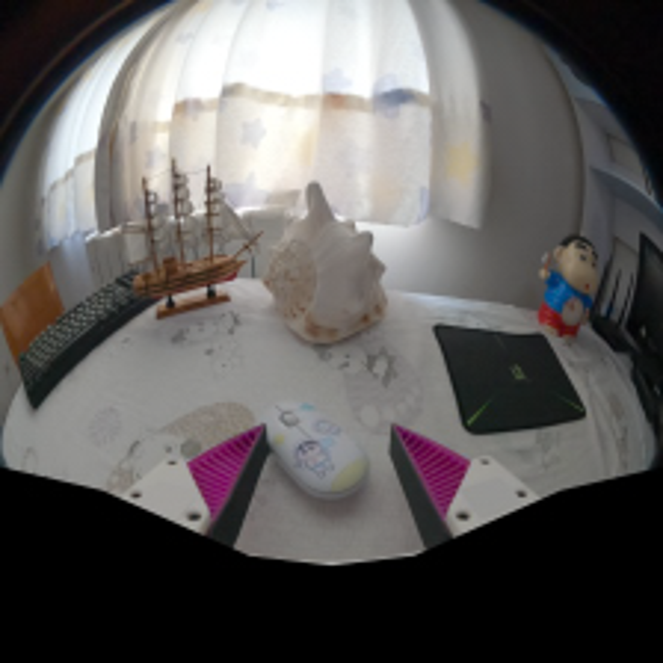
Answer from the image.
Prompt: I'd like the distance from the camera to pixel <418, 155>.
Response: 41.6 cm.

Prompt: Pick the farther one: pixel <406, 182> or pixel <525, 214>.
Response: Pixel <525, 214>.

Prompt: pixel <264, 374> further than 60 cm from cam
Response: Nope.

